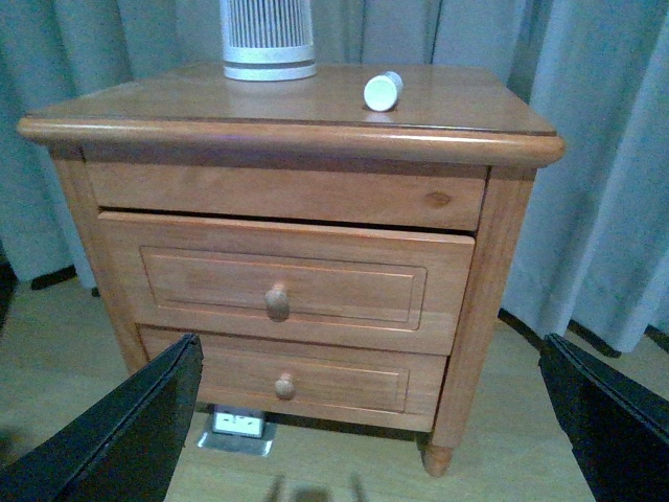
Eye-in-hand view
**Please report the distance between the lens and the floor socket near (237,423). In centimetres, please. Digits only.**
66.8

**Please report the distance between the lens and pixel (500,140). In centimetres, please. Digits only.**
32.4

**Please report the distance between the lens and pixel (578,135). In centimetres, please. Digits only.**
65.4

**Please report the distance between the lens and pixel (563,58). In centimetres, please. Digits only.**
57.9

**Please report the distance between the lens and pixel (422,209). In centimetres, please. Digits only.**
37.7

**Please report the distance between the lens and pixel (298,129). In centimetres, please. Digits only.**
34.6

